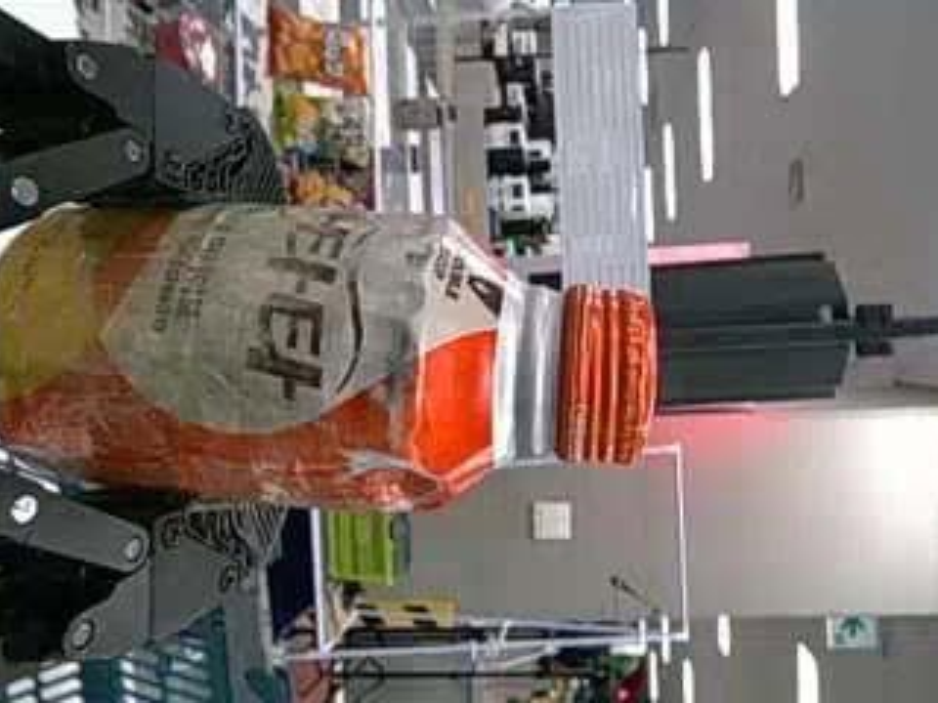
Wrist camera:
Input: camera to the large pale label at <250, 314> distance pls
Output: 0.125m.
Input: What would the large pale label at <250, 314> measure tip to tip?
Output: 0.079m.
